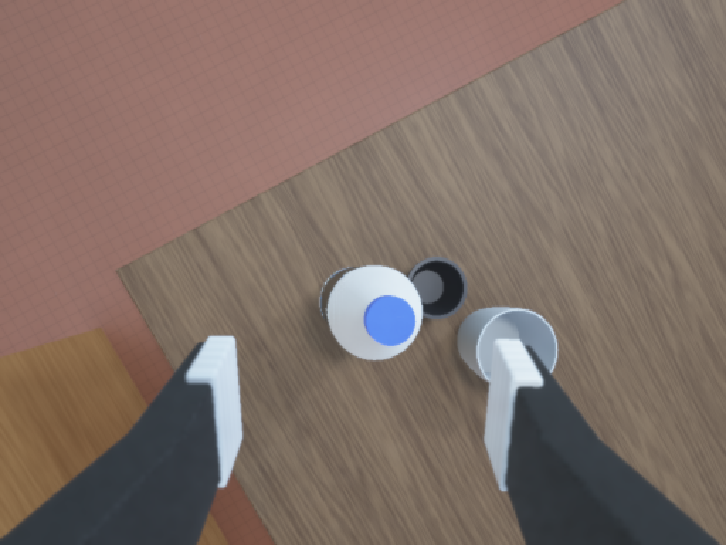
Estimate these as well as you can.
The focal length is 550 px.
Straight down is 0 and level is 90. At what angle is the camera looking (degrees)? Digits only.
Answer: 7
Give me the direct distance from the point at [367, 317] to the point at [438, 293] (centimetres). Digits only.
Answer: 22
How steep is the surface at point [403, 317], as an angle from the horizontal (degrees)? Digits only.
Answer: 0
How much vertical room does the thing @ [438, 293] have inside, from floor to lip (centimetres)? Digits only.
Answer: 4
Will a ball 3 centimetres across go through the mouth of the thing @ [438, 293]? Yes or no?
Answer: Yes
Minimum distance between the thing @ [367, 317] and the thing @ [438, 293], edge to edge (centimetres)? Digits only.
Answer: 1
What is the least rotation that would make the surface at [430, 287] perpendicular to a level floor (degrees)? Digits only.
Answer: 90
